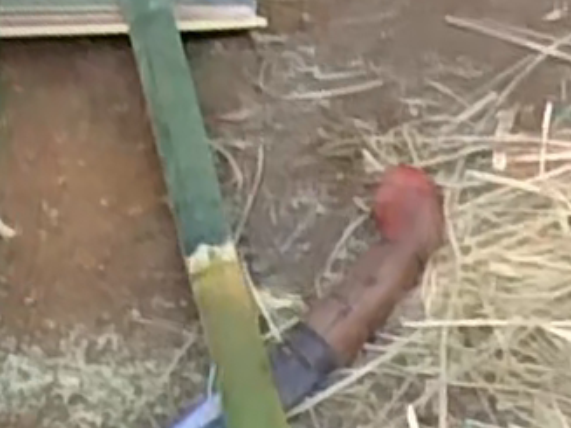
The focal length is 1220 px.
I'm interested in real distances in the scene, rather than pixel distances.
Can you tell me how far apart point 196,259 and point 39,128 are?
0.596 feet

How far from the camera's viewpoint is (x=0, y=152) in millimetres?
804

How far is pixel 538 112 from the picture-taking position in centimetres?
79.6

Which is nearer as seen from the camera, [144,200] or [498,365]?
[498,365]

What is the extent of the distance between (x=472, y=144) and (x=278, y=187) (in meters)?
0.127

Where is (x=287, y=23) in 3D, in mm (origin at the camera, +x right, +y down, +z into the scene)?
(2, -133, 870)

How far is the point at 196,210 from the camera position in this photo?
2.381ft

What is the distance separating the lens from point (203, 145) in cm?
76.5

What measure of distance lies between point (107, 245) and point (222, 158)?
3.65 inches

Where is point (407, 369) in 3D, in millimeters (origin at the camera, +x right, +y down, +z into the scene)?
(67, 86, 670)

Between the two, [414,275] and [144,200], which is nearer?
[414,275]

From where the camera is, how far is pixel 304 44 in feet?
2.788

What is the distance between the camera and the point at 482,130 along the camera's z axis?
0.786 m

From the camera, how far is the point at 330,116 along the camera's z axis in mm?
805

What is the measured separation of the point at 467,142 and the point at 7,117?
0.301 m

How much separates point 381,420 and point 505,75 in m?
0.288

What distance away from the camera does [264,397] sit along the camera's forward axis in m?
0.652

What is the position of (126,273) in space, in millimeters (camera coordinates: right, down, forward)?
(-95, 36, 747)

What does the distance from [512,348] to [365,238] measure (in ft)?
0.375

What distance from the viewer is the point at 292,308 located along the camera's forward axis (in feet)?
2.339
